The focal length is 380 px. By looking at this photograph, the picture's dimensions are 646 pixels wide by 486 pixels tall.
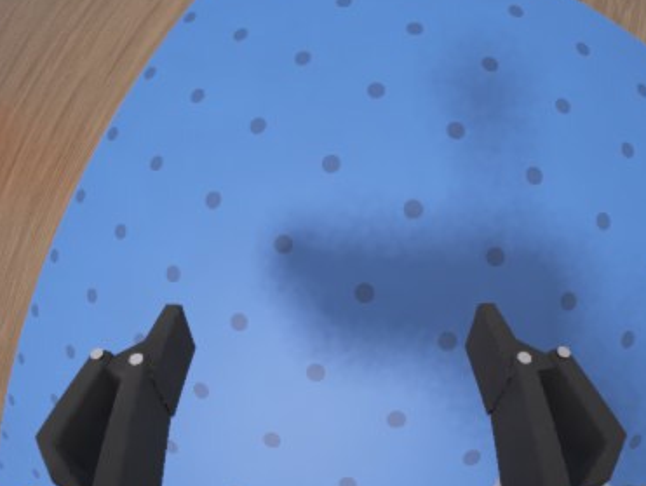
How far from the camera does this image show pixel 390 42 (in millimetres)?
224

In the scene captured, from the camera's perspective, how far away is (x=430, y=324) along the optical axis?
0.679ft

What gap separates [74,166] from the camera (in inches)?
43.47

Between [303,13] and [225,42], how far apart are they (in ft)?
0.201

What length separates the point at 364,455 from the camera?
0.207 m

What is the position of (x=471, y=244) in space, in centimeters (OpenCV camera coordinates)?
(8.5, 0.1, 20.6)

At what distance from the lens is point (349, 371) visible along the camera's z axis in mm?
213

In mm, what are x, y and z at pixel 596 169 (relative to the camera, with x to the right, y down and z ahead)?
(173, -45, 194)

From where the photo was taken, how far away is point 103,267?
248 millimetres

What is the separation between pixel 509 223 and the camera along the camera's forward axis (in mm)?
203

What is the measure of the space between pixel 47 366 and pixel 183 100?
0.816 ft

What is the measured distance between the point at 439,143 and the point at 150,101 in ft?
0.686

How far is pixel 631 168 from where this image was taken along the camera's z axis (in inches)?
7.44

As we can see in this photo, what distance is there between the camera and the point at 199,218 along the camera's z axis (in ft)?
0.776

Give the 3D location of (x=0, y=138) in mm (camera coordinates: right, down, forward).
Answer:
(-1442, -442, 1221)
